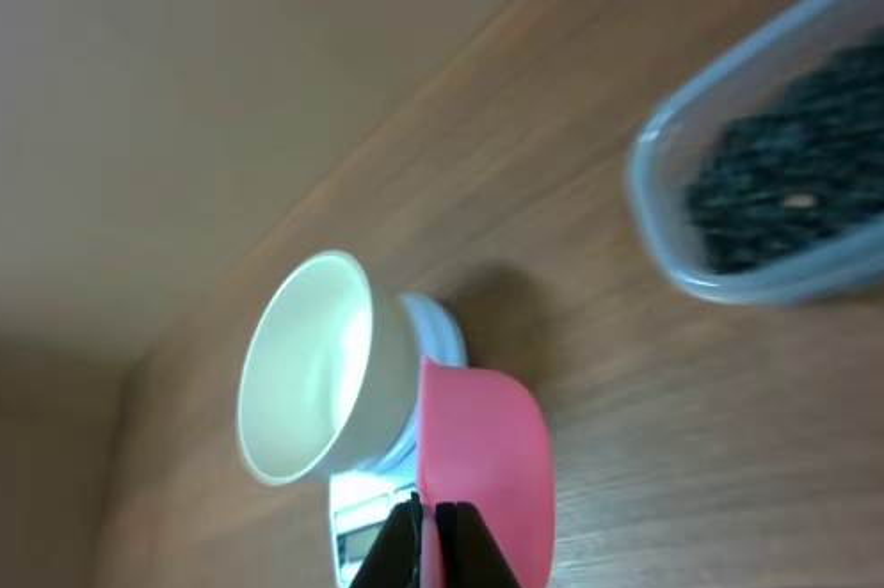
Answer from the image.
How far from the camera would you say the white bowl located at (329, 373) is?
Answer:
48.7 centimeters
How far from the camera would you say the pink scoop is?
Answer:
13.7 centimeters
How far from the camera would you say the scale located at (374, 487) is?
Answer:
43.3 centimeters
How far sideways must you move the gripper to be aligned with the scale?
Answer:
Left 4.9 centimeters
